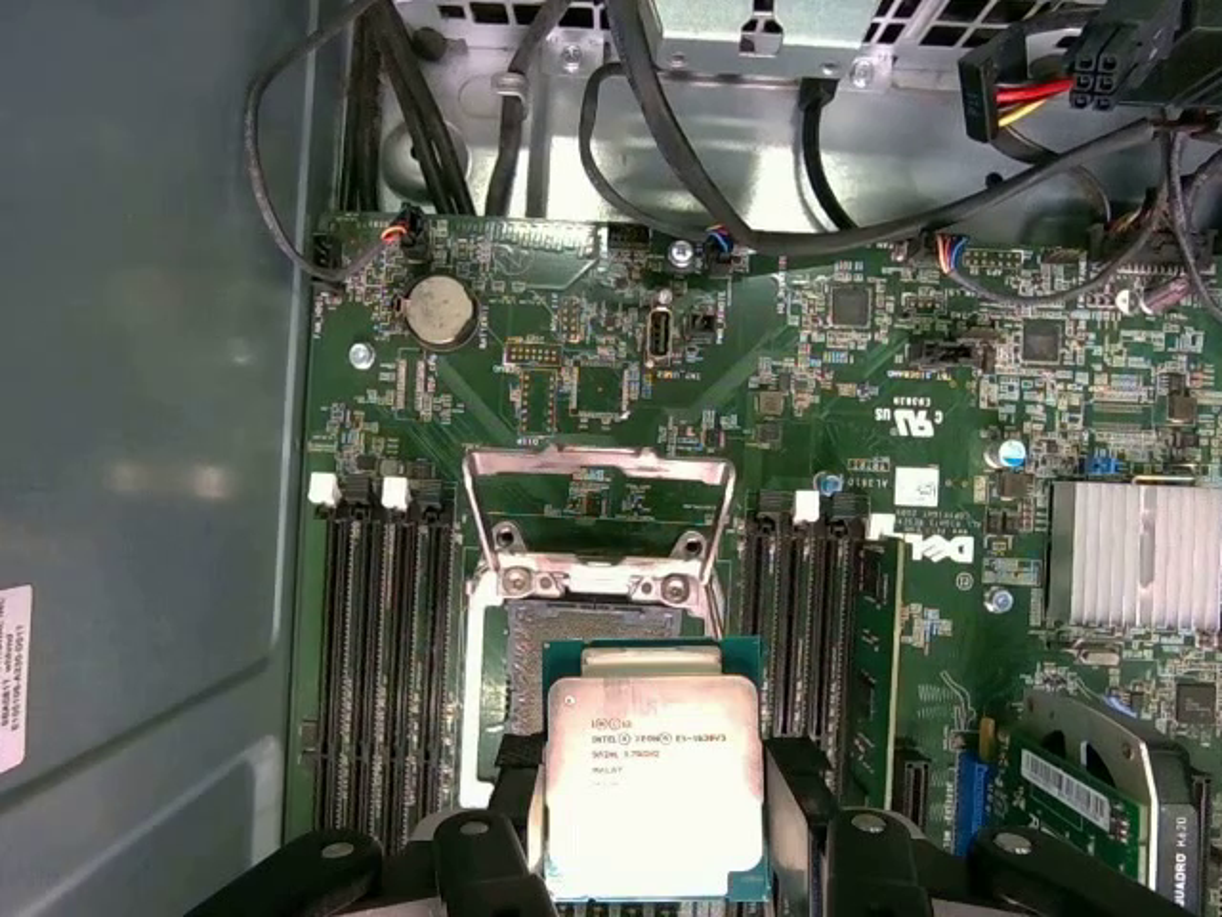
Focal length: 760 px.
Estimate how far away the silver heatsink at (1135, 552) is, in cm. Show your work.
Actual size ≈ 4.1 cm
Endpoints: (1133, 627), (1138, 486)
Apparent size = sqrt((1138 - 1133)^2 + (627 - 486)^2) = 141 px
Distance = focal length * actual size / apparent size = 760 * 4.1 / 141 = 22.1 cm
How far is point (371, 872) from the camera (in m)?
0.10
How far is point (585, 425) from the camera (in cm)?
22.7
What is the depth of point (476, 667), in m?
0.22
